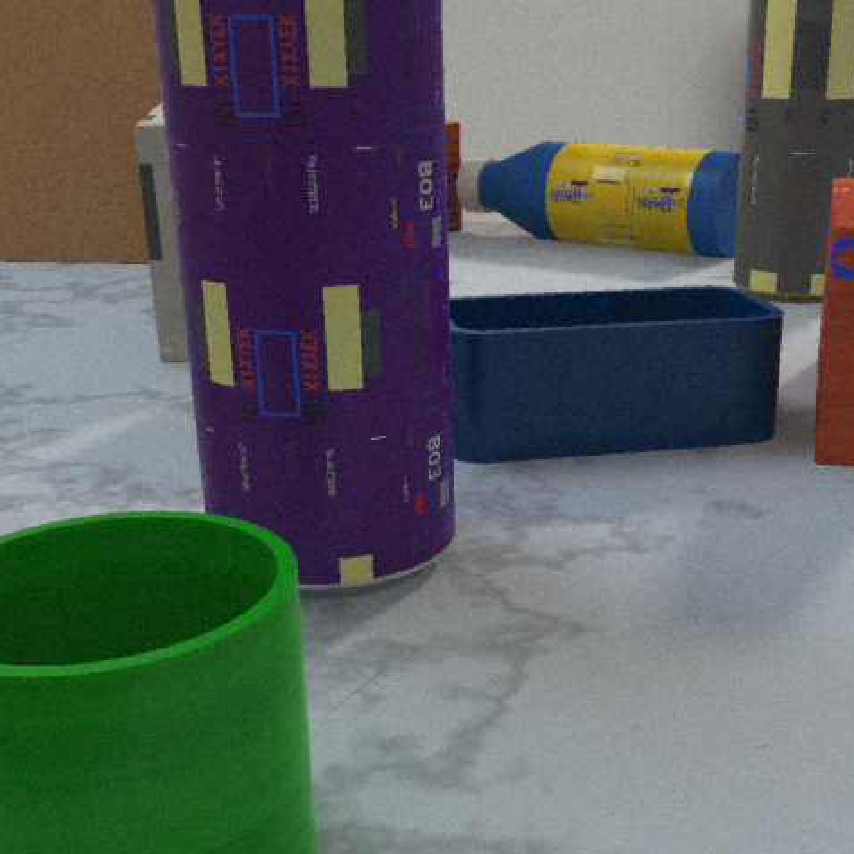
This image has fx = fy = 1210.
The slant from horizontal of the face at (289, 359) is 90°.
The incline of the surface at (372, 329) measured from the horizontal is 90°.
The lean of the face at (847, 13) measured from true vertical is 0°.
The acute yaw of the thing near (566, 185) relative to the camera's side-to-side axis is 37°.
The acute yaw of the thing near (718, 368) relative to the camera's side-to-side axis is 8°.
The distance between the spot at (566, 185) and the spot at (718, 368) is 32.1 centimetres.
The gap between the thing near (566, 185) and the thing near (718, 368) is 22.7 centimetres.
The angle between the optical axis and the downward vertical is 72°.
